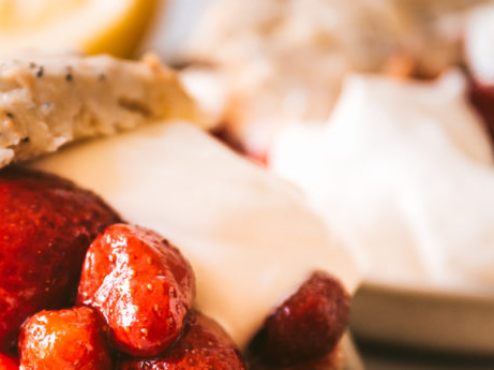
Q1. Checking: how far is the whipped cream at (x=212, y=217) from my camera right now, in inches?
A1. about 11.6 inches

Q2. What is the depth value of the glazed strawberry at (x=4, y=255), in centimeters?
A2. about 27.6 centimeters

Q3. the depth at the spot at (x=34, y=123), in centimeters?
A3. about 29.0 centimeters

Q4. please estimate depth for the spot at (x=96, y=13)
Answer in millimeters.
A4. about 452 millimeters

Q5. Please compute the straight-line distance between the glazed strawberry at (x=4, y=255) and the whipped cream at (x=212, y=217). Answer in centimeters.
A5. about 3.8 centimeters

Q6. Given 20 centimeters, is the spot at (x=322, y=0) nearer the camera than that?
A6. nope

